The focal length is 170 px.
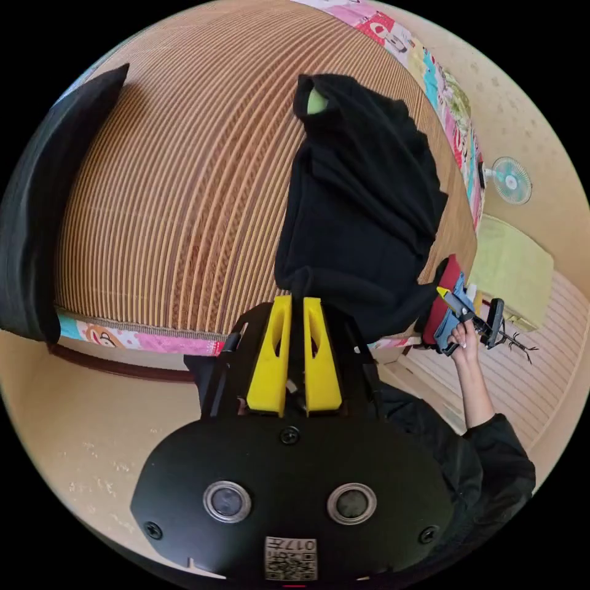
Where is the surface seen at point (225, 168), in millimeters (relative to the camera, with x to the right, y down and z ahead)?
(-89, -165, 166)

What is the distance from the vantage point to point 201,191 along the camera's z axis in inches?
6.52

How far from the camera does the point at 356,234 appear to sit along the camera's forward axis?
0.28 metres

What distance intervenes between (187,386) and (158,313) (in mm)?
1087

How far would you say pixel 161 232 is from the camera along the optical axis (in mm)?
162

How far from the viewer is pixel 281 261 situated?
243mm

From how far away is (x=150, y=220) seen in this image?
149mm

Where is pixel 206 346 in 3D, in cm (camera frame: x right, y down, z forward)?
(-14.6, 7.1, 24.9)

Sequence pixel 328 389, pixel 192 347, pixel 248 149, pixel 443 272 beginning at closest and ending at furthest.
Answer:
1. pixel 328 389
2. pixel 248 149
3. pixel 192 347
4. pixel 443 272

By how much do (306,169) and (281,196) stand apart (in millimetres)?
52

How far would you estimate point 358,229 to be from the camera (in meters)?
0.28

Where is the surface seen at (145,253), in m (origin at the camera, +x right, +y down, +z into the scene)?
(-0.189, -0.060, 0.160)

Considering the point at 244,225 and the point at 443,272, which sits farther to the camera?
the point at 443,272

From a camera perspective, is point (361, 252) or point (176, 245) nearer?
point (176, 245)

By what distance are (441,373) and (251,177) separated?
122.29 inches

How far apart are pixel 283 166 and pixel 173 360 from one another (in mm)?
1219

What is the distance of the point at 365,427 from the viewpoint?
4.7 cm

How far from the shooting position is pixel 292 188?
0.21 meters

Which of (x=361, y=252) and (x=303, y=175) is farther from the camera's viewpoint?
(x=361, y=252)

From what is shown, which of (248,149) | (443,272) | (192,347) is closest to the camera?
(248,149)

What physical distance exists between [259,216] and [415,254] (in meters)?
0.40

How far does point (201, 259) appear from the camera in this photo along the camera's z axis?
199mm

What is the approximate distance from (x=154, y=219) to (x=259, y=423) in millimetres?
235
